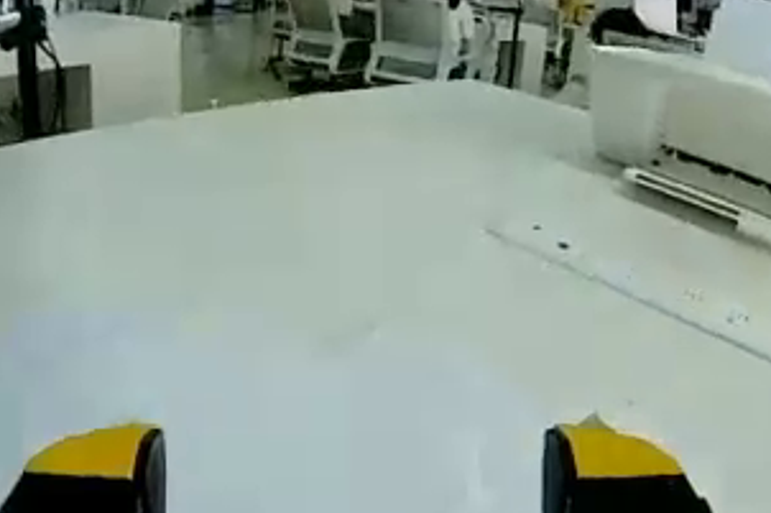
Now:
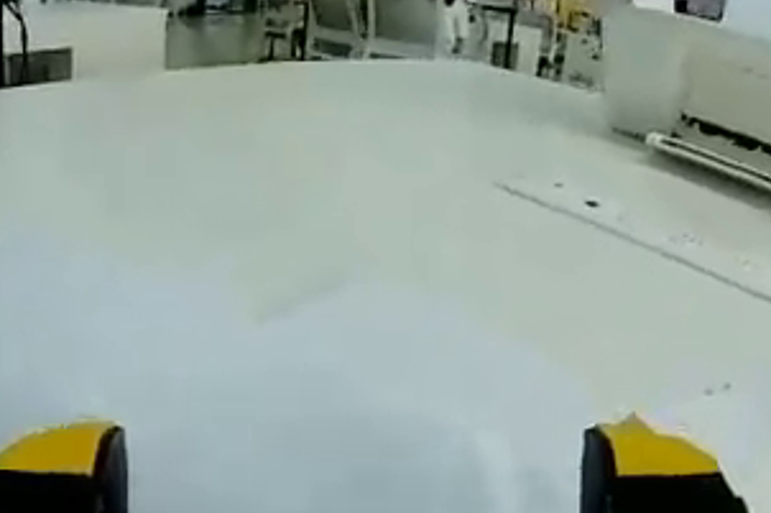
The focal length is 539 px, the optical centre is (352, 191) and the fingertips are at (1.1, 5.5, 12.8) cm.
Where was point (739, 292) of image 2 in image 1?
[678, 324]
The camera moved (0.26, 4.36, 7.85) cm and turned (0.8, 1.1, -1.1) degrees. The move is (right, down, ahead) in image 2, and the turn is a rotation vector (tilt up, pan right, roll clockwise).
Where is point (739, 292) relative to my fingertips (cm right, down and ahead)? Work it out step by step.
Same point in image 1: (678, 324)
Lens distortion: too large to triangulate
Estimated depth: about 23.1 cm
Right of the camera: about 20.8 cm
Down from the camera: about 5.4 cm
From the fingertips = (right, down, depth) - fingertips = (20.8, 5.4, 23.1) - (1.1, 5.5, 12.8) = (19.7, -0.1, 10.3) cm
Would the fingertips close on that exact spot? no
